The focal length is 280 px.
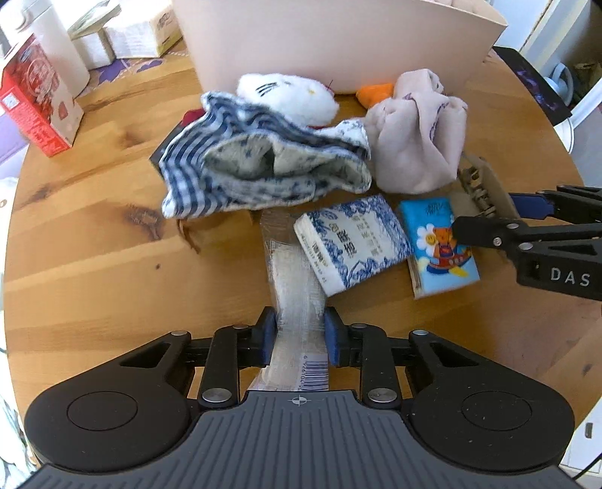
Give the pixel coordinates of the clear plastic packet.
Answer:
[297, 301]

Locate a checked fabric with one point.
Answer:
(256, 162)

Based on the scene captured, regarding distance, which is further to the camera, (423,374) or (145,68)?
(145,68)

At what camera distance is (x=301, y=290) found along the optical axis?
148mm

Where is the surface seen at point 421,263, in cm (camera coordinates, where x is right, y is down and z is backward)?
(7.7, 0.6, -16.7)

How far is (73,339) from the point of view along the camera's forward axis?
0.489ft

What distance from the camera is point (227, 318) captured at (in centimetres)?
17.7

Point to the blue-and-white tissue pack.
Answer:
[352,245]

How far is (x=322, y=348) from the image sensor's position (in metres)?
0.136

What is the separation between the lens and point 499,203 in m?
0.157

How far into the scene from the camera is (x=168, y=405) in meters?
0.054

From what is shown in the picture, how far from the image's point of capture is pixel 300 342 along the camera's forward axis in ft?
0.447

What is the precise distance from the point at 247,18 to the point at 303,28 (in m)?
0.036

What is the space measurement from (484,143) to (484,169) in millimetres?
99

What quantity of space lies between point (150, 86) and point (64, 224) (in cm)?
16.0

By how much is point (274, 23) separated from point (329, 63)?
0.178 ft

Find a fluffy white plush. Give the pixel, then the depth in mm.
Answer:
(286, 98), 155 mm

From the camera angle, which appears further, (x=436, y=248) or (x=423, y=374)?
(x=436, y=248)

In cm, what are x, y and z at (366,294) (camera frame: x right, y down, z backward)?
(4.3, 2.6, -18.0)

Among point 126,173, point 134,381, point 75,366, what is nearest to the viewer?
point 134,381

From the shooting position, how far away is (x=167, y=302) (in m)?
0.175
